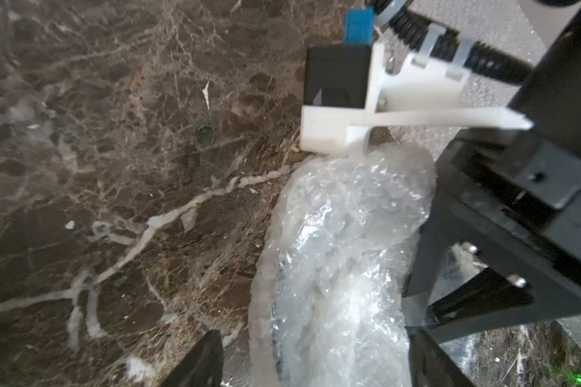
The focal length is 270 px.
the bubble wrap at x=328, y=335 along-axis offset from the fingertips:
2.0 centimeters.
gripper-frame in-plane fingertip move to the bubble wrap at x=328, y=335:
Right by 0.6 centimeters, down by 2.2 centimeters.
